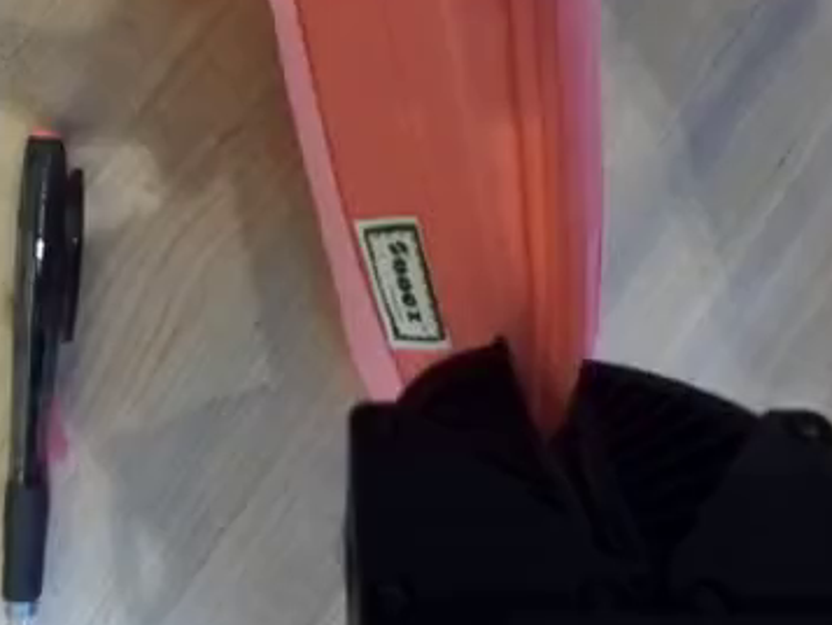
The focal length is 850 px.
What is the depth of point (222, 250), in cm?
24.7
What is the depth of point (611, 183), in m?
0.28
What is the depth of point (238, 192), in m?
0.25
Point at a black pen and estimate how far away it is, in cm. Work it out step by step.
Location: (40, 385)
Edges: (31, 619), (54, 135)
Span in the image = √((54 - 31)² + (619 - 135)²) = 485 px
Real span ≈ 13.6 cm
Depth = focal length × real span / span in the image = 850 × 13.6 / 485 = 23.8 cm
